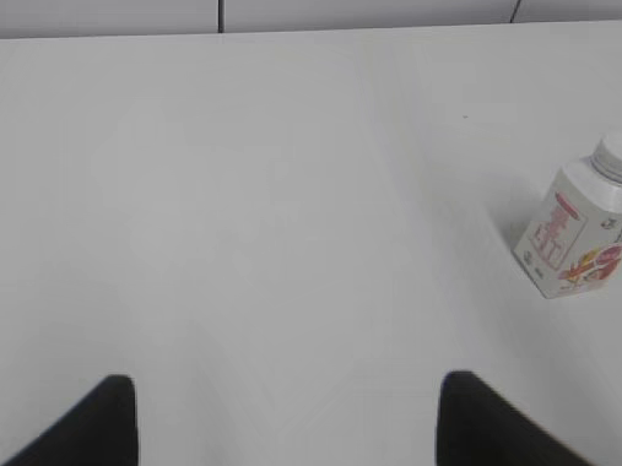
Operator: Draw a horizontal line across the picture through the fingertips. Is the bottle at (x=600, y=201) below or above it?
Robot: above
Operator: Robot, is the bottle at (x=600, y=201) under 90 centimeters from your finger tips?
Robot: yep
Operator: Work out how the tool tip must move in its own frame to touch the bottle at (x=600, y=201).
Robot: right 21.5 centimeters; down 4.7 centimeters; forward 29.4 centimeters
